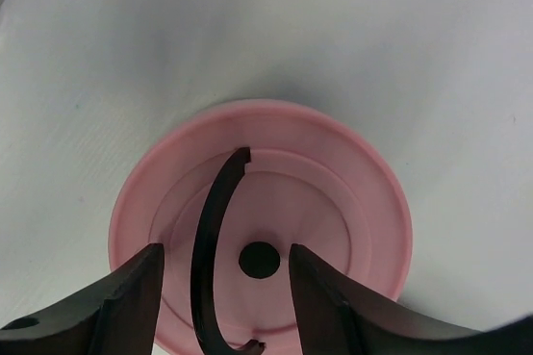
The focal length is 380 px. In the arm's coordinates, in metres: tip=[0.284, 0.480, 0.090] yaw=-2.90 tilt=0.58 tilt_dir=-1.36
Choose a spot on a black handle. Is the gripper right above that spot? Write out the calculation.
Black handle: pixel (207, 257)
Where the gripper would land: (225, 250)
Gap right in the picture ≈ -0.006 m
Gap up in the picture ≈ 0.009 m
Picture right, in the arm's axes = (cos(yaw), sin(yaw)) = (cos(-2.90), sin(-2.90)) = (-0.971, -0.239)
Picture up, in the arm's axes = (-sin(yaw), cos(yaw)) = (0.239, -0.971)
Move = gap right · picture right + gap up · picture up = -0.006 · (-0.971, -0.239) + 0.009 · (0.239, -0.971) = (0.008, -0.007) m
Target = tip + move = (0.284, 0.480) + (0.008, -0.007) = (0.292, 0.473) m
Distance to move = √(0.008² + (-0.007)²) = 0.011 m
Lined up (within 0.02 m)? 0.011 < 0.02, so yes
